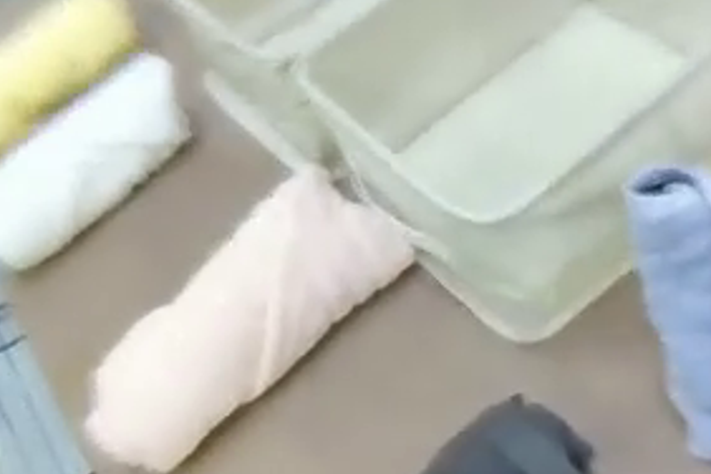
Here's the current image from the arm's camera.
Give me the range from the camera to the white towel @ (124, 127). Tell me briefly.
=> The white towel @ (124, 127) sits 753mm from the camera.
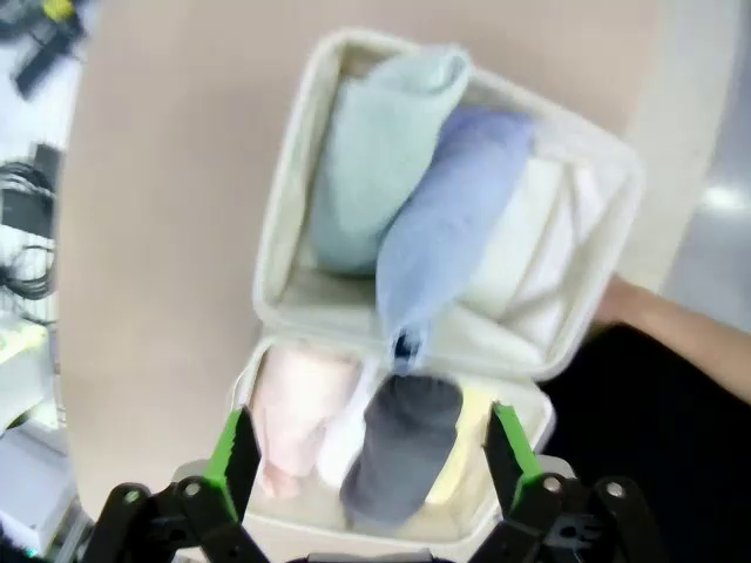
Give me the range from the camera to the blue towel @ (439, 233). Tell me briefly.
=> The blue towel @ (439, 233) sits 294mm from the camera.
